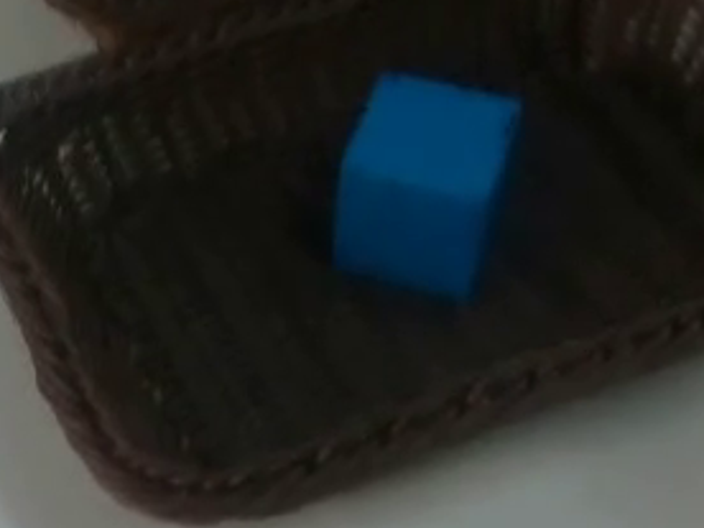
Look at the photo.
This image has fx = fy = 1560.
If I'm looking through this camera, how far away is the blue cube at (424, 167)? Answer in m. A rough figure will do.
0.51 meters
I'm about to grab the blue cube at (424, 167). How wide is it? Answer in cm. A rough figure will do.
5 centimeters
